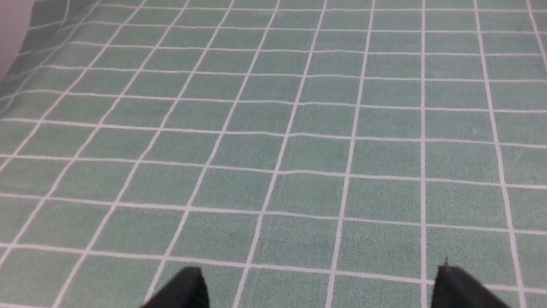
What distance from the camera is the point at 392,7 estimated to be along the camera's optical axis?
518 mm

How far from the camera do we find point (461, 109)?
38.4 cm

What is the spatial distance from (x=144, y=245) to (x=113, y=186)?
6.1 cm

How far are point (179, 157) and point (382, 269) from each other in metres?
0.163

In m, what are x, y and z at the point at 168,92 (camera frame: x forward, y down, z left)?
(0.439, -0.049, 0.084)

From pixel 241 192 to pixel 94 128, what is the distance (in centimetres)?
13.9

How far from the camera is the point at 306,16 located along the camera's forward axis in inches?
20.47

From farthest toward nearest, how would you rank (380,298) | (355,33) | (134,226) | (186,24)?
(186,24) > (355,33) > (134,226) > (380,298)

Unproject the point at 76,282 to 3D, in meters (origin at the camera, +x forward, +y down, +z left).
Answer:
(0.300, 0.070, 0.107)

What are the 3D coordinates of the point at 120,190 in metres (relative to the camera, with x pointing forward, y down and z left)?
(0.354, 0.024, 0.098)

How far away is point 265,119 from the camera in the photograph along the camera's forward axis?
399mm

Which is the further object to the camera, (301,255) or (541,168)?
(541,168)

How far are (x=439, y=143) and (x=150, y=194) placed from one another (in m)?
0.194

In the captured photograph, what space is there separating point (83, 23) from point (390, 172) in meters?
0.366

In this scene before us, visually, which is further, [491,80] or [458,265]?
[491,80]

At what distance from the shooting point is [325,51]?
0.467 metres

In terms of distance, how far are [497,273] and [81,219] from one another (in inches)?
9.60

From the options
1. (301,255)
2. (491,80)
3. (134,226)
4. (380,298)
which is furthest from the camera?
(491,80)

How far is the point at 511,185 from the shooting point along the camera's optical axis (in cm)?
32.1

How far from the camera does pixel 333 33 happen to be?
0.490 m

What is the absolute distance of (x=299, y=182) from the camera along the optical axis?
34.2cm

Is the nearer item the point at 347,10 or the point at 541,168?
the point at 541,168

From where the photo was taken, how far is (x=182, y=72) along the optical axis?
0.461 meters
